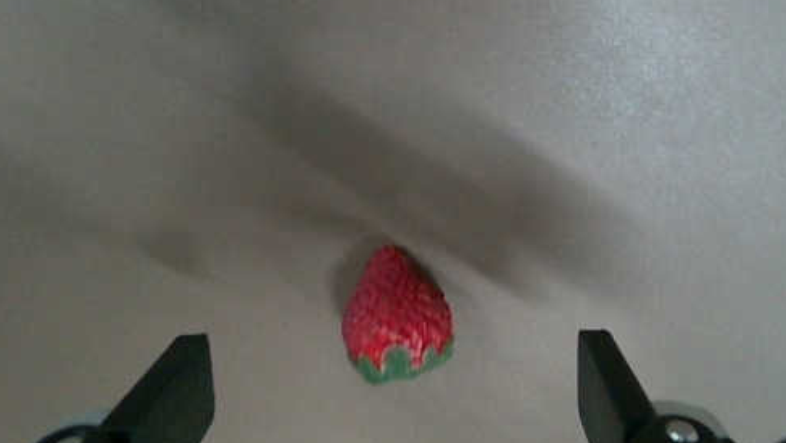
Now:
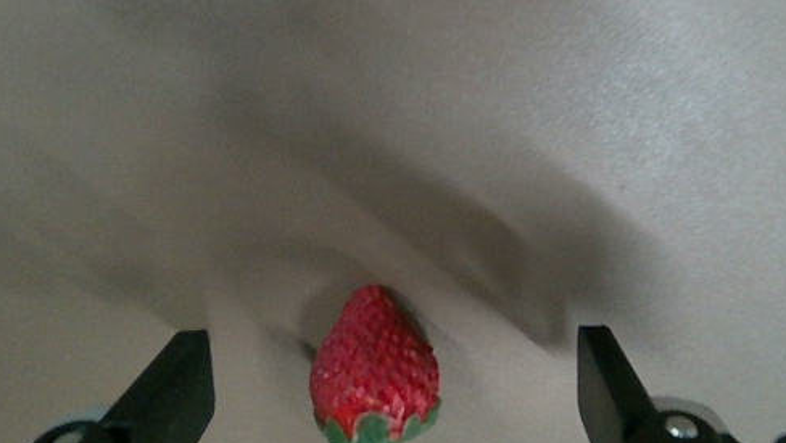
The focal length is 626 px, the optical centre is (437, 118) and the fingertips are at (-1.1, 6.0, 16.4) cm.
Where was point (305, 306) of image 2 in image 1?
[332, 266]
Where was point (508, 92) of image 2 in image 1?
[489, 71]
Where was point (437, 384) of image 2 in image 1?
[449, 322]
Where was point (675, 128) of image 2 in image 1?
[635, 89]
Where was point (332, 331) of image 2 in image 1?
[357, 284]
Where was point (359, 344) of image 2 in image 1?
[380, 292]
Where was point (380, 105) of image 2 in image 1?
[381, 90]
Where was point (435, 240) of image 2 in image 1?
[439, 207]
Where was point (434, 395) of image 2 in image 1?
[447, 332]
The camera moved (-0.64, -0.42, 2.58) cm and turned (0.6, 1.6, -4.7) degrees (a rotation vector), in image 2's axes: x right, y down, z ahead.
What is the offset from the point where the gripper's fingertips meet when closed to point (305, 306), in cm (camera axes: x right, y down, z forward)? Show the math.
Match in image 1: (332, 266)
Lens distortion: small
Corrected for the turn = (332, 266) rotated by (-0.6, -1.6, 4.7) degrees = (302, 264)
Parallax in y = 264 - 306 = -42 px
Pixels from centre = 264 - 118 = 146 px
Depth = (focal length · move down - pixels from centre · move ahead) / parallax = (626 · (-0.42) - 146 · 2.58) / (-42) = (-262.92 - 376.68) / (-42) = -639.6 / (-42) = 15.2 cm
Right of the camera = (x - centre x) · depth / focal length = (305 - 437) · 15.2 / 626 = -3.2 cm
Down from the camera = (y - centre y) · depth / focal length = (306 - 118) · 15.2 / 626 = 4.6 cm
Offset = (right, down, depth) - fingertips = (-3.2, 4.6, 15.2) - (-1.1, 6.0, 16.4) = (-2.1, -1.4, -1.2) cm
Would the fingertips close on that exact spot? maybe
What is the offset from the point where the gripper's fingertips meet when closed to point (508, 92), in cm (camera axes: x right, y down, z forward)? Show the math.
Match in image 1: (489, 71)
Lens distortion: small
Corrected for the turn = (489, 71) rotated by (-0.6, -1.6, 4.7) degrees = (475, 81)
Parallax in x = 475 - 508 = -33 px
Pixels from centre = 475 - 437 = 38 px
Depth = (focal length · move right - pixels from centre · move ahead) / parallax = (626 · (-0.64) - 38 · 2.58) / (-33) = (-400.64 - 98.04) / (-33) = -498.68 / (-33) = 15.1 cm
Right of the camera = (x - centre x) · depth / focal length = (508 - 437) · 15.1 / 626 = 1.7 cm
Down from the camera = (y - centre y) · depth / focal length = (92 - 118) · 15.1 / 626 = -0.6 cm
Offset = (right, down, depth) - fingertips = (1.7, -0.6, 15.1) - (-1.1, 6.0, 16.4) = (2.8, -6.6, -1.3) cm
Would the fingertips close on that exact spot? no
